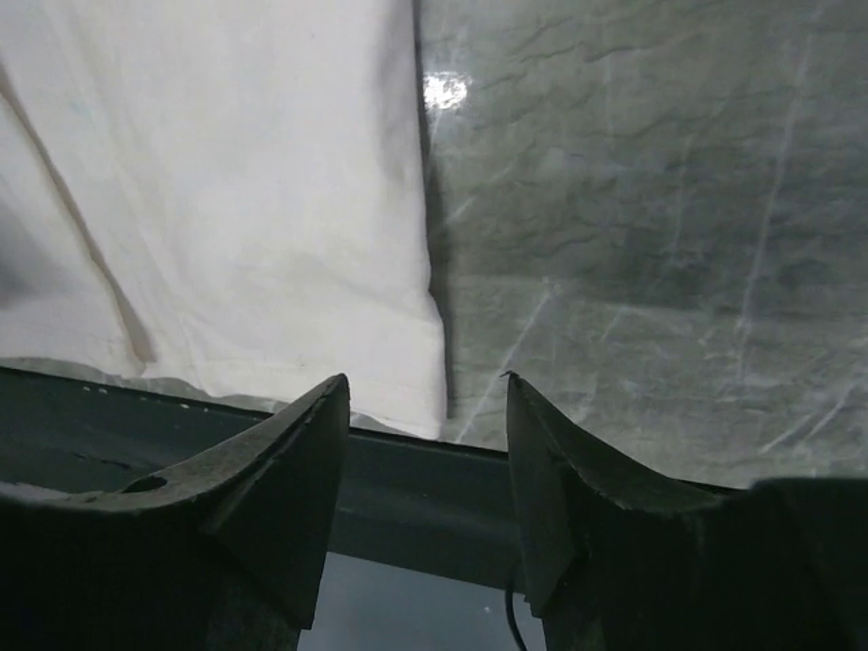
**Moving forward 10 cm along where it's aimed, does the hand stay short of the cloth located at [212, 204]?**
no

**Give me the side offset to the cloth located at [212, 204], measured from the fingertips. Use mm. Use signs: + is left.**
77

